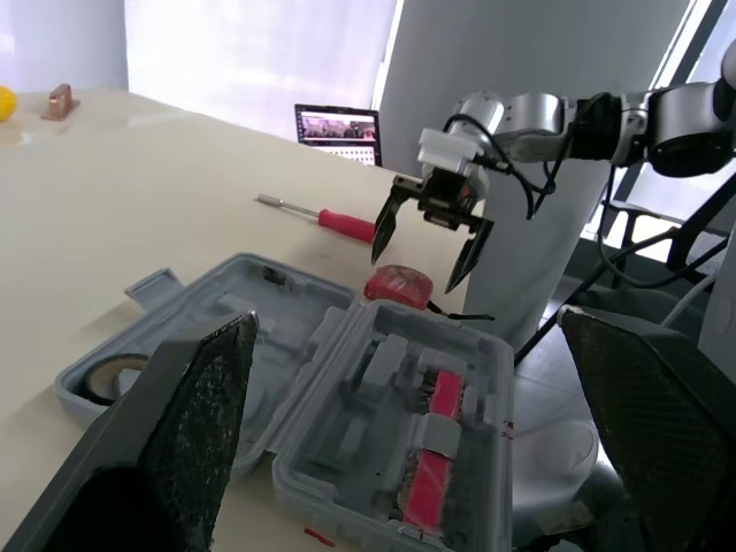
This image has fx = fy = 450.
In this photo, of pixel (144,313) and the laptop near (337,121), the more distant one is the laptop near (337,121).
Judging by eye, pixel (239,416) is 9 centimeters from the camera.
From where the picture was taken, pixel (376,335) is about 33 centimeters away.
In this image, the depth of pixel (556,531) is roughly 37 centimeters.
In this photo, of pixel (623,322) and pixel (474,183), the more distant one is pixel (474,183).
The actual distance between pixel (556,531) and the laptop near (337,121) is close to 98 centimeters.
